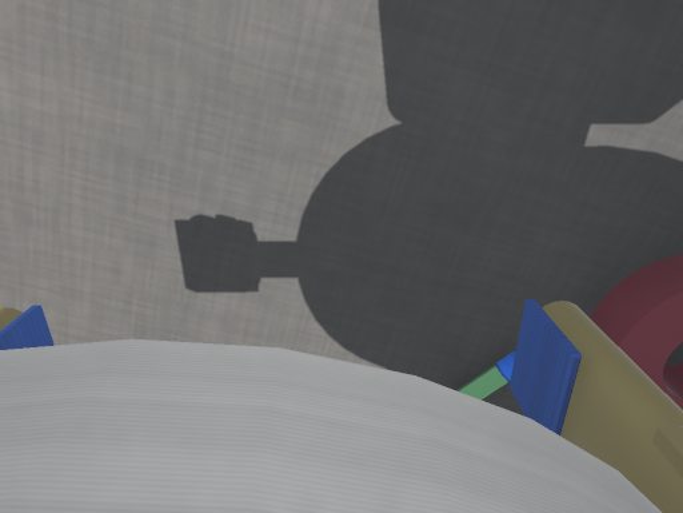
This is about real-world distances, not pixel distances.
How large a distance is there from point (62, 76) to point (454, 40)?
0.120 meters

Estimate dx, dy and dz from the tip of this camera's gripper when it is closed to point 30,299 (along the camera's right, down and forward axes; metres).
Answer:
(-0.108, -0.002, 0.075)

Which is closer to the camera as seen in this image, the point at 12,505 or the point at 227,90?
the point at 12,505

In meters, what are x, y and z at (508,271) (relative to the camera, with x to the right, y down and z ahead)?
(0.062, 0.006, 0.158)

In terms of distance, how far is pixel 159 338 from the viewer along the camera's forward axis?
0.171m

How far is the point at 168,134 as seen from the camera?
13.9 centimetres

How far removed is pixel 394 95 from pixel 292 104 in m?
0.032

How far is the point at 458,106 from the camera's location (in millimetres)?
135

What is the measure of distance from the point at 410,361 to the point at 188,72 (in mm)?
131

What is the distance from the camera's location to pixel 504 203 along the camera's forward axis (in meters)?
0.148

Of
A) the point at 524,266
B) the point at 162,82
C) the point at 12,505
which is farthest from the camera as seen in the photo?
the point at 524,266

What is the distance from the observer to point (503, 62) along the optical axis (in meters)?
0.130

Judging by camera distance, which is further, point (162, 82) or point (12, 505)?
point (162, 82)

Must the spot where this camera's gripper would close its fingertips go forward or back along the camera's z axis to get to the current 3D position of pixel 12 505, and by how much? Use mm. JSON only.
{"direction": "back", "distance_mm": 76}

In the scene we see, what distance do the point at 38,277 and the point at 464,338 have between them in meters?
0.164

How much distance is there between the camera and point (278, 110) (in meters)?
0.136

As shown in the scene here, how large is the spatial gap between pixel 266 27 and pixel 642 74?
115 mm

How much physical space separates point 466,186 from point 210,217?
89 millimetres

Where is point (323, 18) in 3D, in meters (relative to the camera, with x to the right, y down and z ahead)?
(-0.005, -0.070, 0.125)

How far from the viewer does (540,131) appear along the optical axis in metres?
0.138

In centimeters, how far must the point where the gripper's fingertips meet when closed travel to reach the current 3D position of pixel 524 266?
10.5

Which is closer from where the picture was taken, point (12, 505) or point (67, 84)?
point (12, 505)

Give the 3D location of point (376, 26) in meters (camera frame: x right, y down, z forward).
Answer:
(0.010, -0.068, 0.126)

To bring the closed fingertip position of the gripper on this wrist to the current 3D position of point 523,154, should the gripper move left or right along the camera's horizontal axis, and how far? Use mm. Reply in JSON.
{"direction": "right", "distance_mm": 71}

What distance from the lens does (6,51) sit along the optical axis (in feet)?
0.424

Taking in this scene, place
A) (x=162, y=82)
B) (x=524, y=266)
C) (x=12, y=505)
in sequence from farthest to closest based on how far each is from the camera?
(x=524, y=266) > (x=162, y=82) > (x=12, y=505)

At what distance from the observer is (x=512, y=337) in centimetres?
17.0
